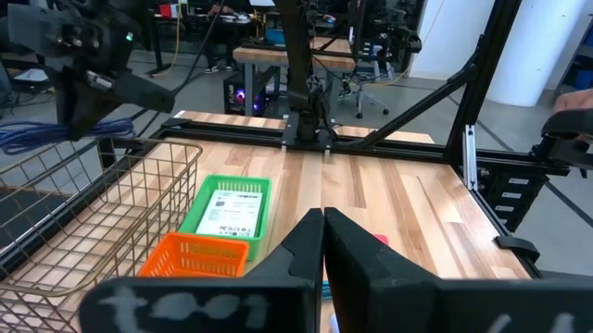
**between the spot at column 184, row 252 and the white printed card at pixel column 234, row 208 which is further from camera
(A) the spot at column 184, row 252
(B) the white printed card at pixel column 234, row 208**
B

**please estimate depth for the spot at column 208, row 76
(A) 272.6 cm
(B) 171.1 cm
(C) 434.3 cm
(D) 107.4 cm**
C

**Report the depth value at the spot at column 458, row 21.
(A) 863.3 cm
(B) 1886.7 cm
(C) 395.0 cm**
C

**In this image, which is closer: the spot at column 45, row 311 or the spot at column 339, row 48?
(A) the spot at column 339, row 48
(B) the spot at column 45, row 311**
B

**How far is the spot at column 85, row 54 from where the picture was taken?
(A) 28.9 cm
(B) 16.4 cm**
A

